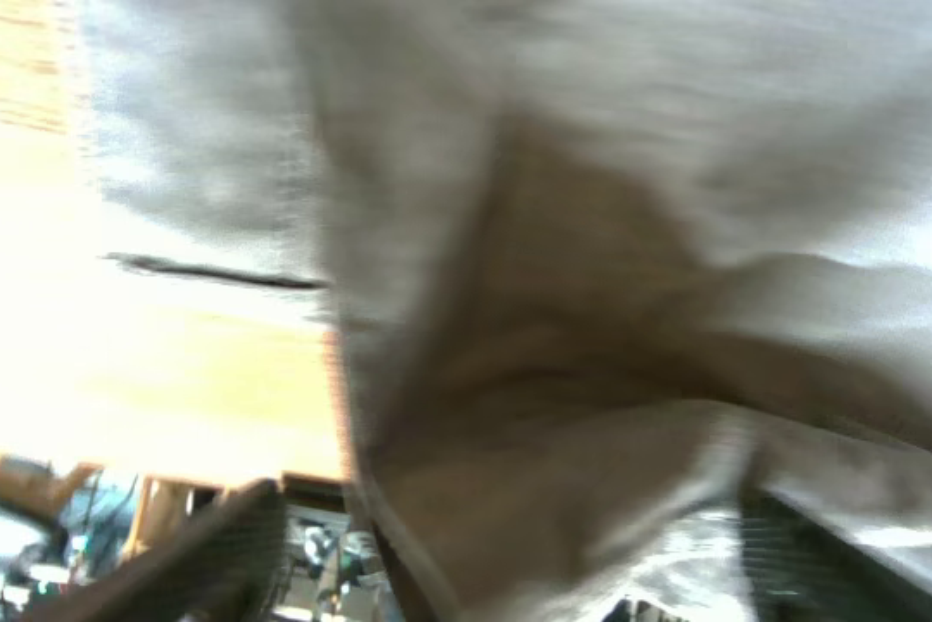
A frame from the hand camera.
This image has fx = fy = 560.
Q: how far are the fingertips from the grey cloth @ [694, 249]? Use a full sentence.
From the fingertips, the distance to the grey cloth @ [694, 249] comes to 8.2 cm.
